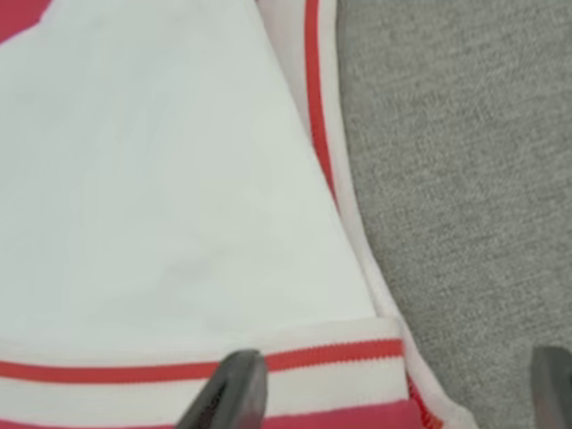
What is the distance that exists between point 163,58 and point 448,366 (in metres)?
0.097

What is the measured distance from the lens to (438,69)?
157mm

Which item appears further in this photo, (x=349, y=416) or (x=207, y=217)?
(x=207, y=217)

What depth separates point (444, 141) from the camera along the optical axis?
149 millimetres

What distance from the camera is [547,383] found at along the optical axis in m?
0.091

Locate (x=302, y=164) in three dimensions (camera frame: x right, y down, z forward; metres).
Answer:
(0.004, -0.010, 0.147)

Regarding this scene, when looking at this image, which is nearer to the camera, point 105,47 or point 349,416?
point 349,416

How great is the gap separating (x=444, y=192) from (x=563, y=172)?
0.083 feet

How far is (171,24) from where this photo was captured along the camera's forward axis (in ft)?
0.546

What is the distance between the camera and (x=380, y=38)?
0.166m

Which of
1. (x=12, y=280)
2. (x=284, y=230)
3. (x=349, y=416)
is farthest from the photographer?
(x=12, y=280)

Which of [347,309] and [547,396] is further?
[347,309]

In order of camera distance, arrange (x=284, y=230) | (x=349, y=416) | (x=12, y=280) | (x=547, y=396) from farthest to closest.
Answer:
(x=12, y=280), (x=284, y=230), (x=349, y=416), (x=547, y=396)

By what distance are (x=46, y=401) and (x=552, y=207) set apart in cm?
11.8

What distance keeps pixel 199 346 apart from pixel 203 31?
72mm

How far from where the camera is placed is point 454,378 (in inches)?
5.11

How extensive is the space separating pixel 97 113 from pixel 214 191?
0.129 ft

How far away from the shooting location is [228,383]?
0.095 meters

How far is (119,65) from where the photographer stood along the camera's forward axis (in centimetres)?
17.1

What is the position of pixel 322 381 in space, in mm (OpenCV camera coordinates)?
(7, 33, 127)

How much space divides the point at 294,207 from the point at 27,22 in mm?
99

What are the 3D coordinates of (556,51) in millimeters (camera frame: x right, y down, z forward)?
(61, -37, 149)

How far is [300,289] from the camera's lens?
0.455 feet
